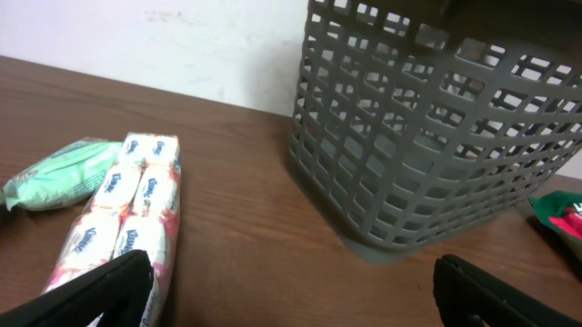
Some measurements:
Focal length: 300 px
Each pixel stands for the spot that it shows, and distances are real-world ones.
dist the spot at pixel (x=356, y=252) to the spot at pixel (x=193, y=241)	183 millimetres.
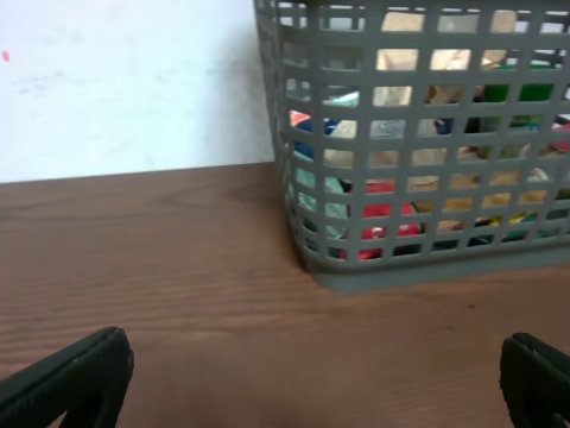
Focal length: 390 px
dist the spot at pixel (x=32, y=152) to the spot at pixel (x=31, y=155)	4 millimetres.
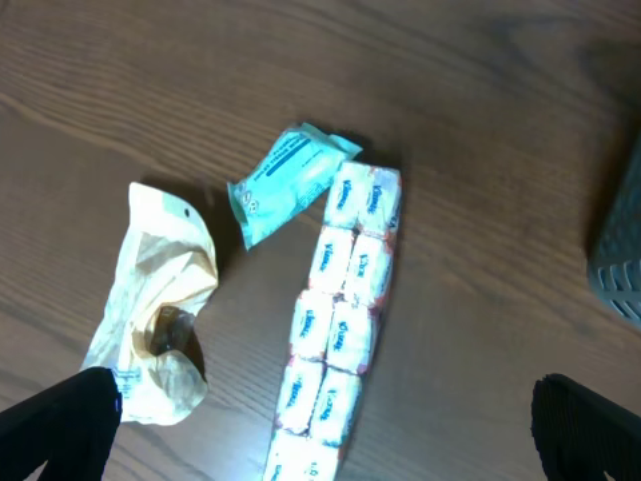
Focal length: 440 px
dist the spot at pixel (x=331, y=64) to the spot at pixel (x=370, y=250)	214 millimetres.
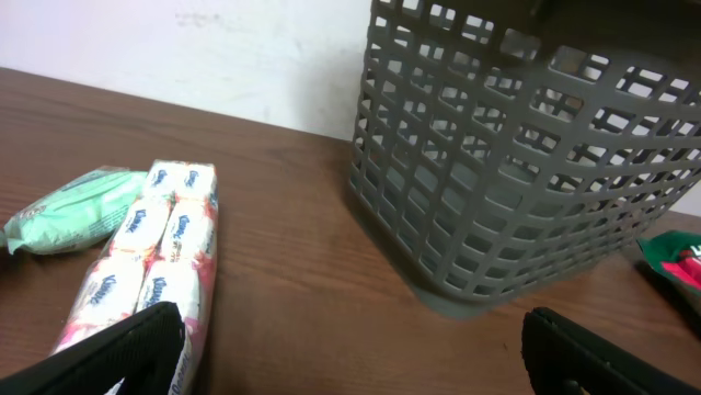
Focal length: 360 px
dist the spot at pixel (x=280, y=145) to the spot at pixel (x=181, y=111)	174 millimetres.
